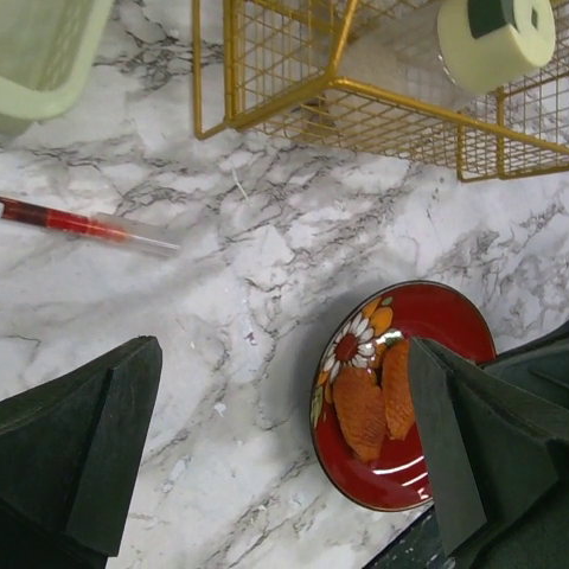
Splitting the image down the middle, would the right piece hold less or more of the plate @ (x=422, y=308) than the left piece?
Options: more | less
more
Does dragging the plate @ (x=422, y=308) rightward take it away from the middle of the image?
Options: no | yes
yes
